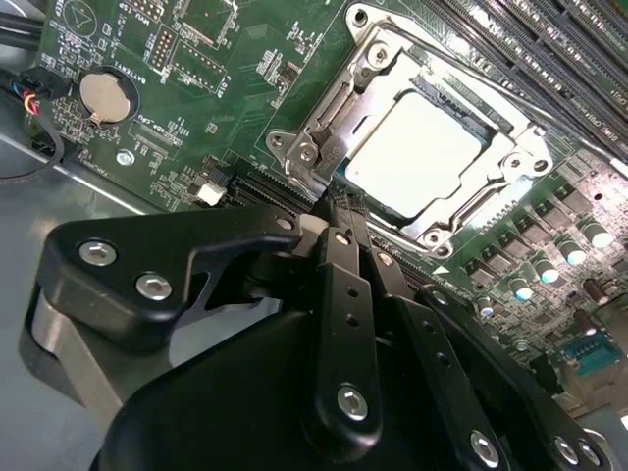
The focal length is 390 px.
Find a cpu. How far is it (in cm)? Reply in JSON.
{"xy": [412, 157], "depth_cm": 15.4}
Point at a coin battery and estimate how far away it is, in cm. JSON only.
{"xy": [100, 95], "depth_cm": 15.2}
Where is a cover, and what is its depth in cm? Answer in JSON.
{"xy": [324, 128], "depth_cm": 15.3}
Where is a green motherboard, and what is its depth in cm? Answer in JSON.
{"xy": [196, 128], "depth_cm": 16.3}
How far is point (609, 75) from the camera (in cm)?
13.7
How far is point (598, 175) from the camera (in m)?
0.16
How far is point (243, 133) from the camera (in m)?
0.16
